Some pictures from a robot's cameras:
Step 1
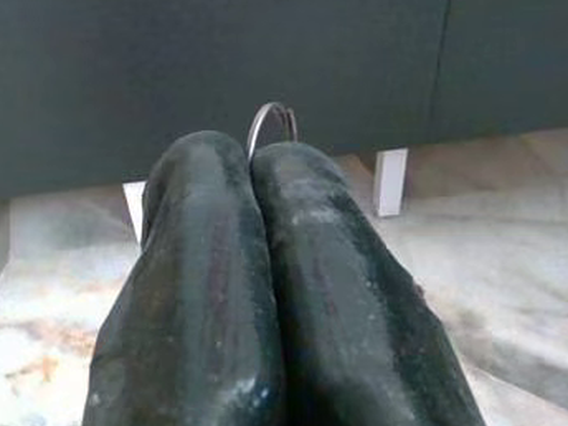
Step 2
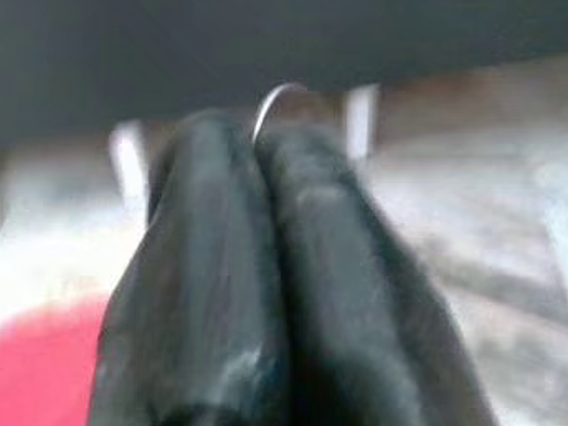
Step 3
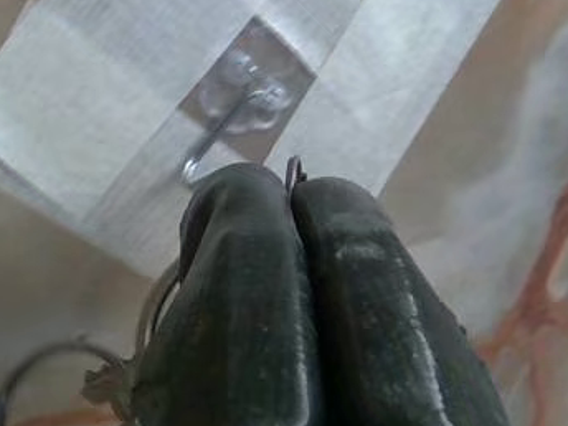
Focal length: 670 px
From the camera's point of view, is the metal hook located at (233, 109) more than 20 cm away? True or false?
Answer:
false
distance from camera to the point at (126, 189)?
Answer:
13.0 cm
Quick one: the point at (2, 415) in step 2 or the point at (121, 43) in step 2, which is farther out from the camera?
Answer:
the point at (121, 43) in step 2
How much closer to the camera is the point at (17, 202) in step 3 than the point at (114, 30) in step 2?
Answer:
72.2 cm
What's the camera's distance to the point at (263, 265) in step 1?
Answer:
6.4 cm
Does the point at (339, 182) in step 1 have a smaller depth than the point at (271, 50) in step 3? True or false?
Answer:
true
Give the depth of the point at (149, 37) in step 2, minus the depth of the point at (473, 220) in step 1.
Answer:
-26.4 cm
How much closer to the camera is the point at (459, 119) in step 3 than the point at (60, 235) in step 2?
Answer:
94.2 cm
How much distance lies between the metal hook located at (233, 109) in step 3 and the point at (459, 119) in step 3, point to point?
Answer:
6.3 cm
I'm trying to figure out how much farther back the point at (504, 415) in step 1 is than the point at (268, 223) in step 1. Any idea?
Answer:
81.1 cm
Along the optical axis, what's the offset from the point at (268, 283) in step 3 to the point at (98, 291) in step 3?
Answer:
7.1 cm
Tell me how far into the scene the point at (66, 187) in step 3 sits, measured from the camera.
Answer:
12.3 cm
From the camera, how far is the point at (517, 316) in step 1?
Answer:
98.9 cm
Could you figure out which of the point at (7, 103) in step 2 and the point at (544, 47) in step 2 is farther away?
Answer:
the point at (544, 47) in step 2
